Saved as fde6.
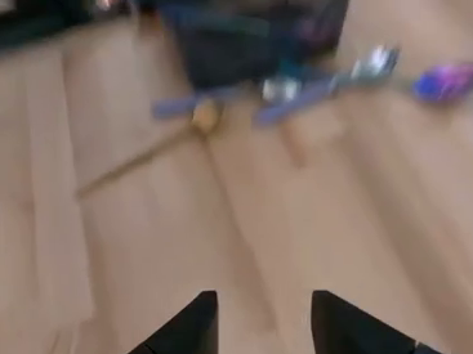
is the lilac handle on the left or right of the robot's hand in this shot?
Right

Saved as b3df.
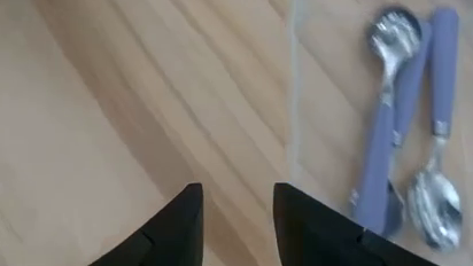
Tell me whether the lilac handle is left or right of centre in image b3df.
Right

